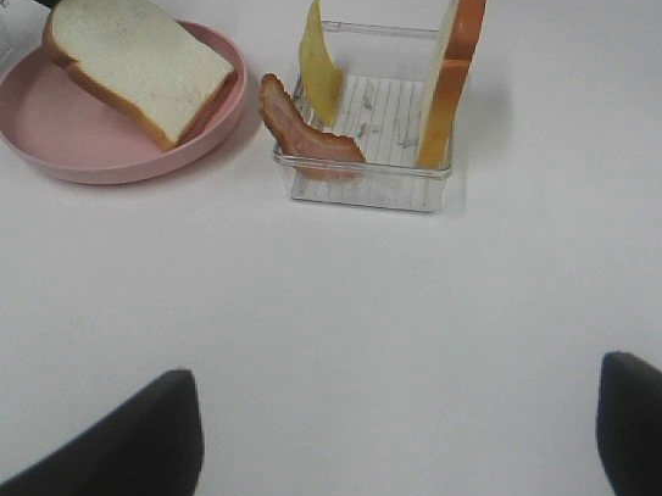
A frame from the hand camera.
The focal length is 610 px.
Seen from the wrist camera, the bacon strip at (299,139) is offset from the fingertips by 6.2 centimeters left.
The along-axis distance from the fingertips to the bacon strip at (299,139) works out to 36.6 centimeters.
